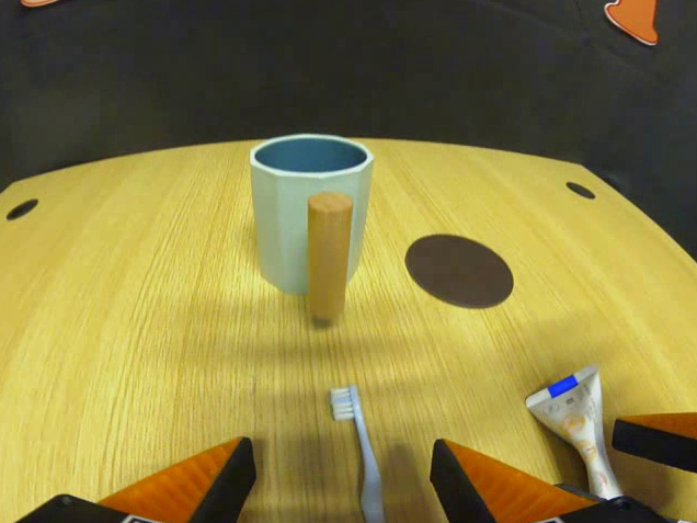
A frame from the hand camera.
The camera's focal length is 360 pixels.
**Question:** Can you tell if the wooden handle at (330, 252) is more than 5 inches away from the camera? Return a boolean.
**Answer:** true

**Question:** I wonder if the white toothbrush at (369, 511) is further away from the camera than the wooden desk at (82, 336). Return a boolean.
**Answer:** false

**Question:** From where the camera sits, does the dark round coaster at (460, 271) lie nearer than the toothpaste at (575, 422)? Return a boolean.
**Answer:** false

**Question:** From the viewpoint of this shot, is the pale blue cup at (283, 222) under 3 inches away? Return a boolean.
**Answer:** false

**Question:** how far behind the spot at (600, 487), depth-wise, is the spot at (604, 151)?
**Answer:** 14.2 inches

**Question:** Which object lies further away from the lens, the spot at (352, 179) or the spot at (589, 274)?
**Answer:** the spot at (589, 274)

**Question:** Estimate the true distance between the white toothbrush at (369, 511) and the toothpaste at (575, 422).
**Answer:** 4.6 inches

